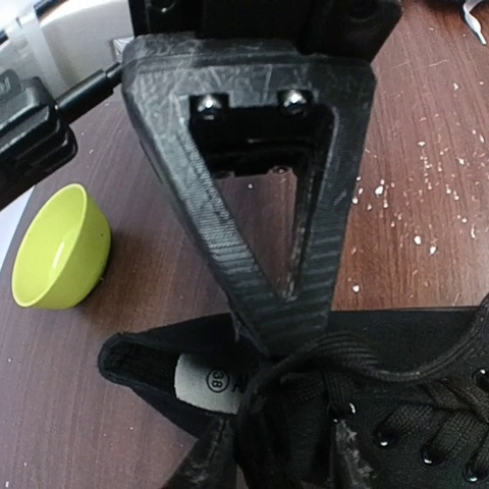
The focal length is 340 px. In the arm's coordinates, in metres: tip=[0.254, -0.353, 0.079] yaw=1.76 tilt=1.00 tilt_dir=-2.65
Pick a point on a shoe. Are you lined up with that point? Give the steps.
Shoe: at (454, 397)
Where the gripper would land if it went straight down: (290, 432)
Error right in the image ≈ 0.051 m
Error up in the image ≈ 0.006 m
Image right, in the arm's axes = (cos(yaw), sin(yaw)) = (cos(1.76), sin(1.76)) = (-0.188, 0.982)
Image up, in the arm's axes = (-sin(yaw), cos(yaw)) = (-0.982, -0.188)
Move = error right × image right + error up × image up = 0.051 × (-0.188, 0.982) + 0.006 × (-0.982, -0.188) = (-0.015, 0.049) m
New position = tip + move = (0.254, -0.353) + (-0.015, 0.049) = (0.239, -0.304) m
Distance to move = √((-0.015)² + 0.049²) = 0.051 m
Lined up (within 0.02 m)? 0.051 ≥ 0.02, so no
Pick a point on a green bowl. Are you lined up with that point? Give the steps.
Green bowl: at (42, 275)
Where the gripper would land if it went straight down: (290, 432)
Error right in the image ≈ -0.267 m
Error up in the image ≈ 0.115 m
Image right, in the arm's axes = (cos(yaw), sin(yaw)) = (cos(1.76), sin(1.76)) = (-0.188, 0.982)
Image up, in the arm's axes = (-sin(yaw), cos(yaw)) = (-0.982, -0.188)
Move = error right × image right + error up × image up = -0.267 × (-0.188, 0.982) + 0.115 × (-0.982, -0.188) = (-0.063, -0.284) m
New position = tip + move = (0.254, -0.353) + (-0.063, -0.284) = (0.191, -0.637) m
Distance to move = √((-0.063)² + (-0.284)²) = 0.291 m
Lined up (within 0.02 m)? 0.291 ≥ 0.02, so no
